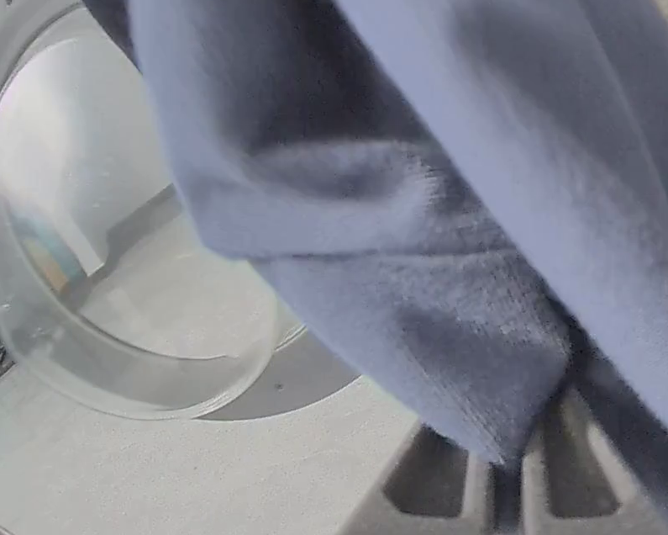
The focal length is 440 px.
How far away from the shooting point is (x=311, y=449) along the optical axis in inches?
29.28

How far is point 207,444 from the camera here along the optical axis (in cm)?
90.5

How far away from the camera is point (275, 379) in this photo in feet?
1.330

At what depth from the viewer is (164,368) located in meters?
0.410

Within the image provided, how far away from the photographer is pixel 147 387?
0.377 m

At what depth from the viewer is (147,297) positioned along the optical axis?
0.387 m

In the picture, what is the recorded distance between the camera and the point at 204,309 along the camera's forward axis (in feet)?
1.278
